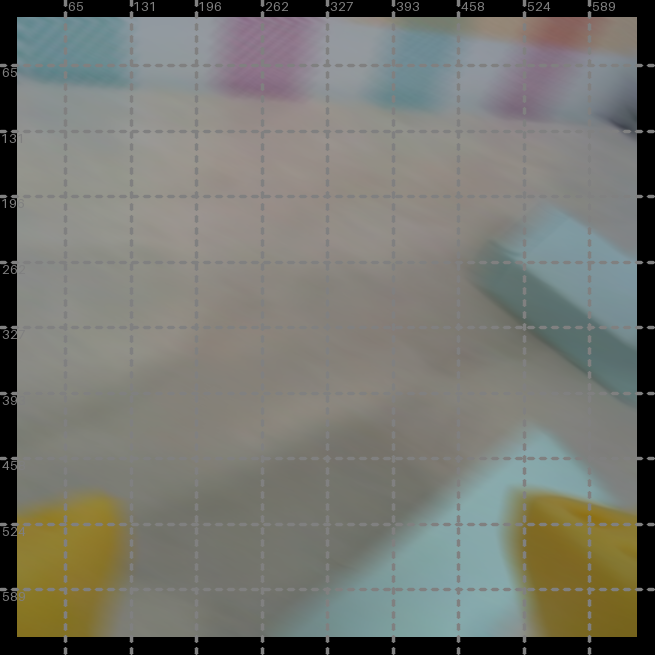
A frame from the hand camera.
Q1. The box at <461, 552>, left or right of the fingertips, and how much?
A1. 5.2cm right

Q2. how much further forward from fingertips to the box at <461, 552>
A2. ~5.6cm

